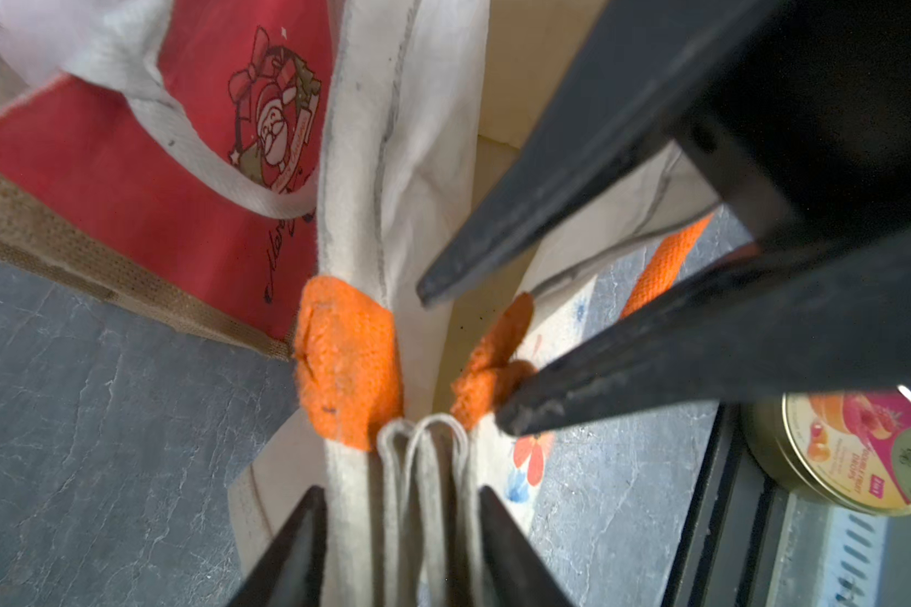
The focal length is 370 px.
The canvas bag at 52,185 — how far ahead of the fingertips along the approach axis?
4.7 cm
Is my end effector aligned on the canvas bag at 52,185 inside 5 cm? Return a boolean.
False
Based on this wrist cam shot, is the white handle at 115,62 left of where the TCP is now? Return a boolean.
True
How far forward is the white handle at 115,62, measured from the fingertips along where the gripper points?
5.2 cm
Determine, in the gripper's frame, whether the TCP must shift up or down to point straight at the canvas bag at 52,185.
Up
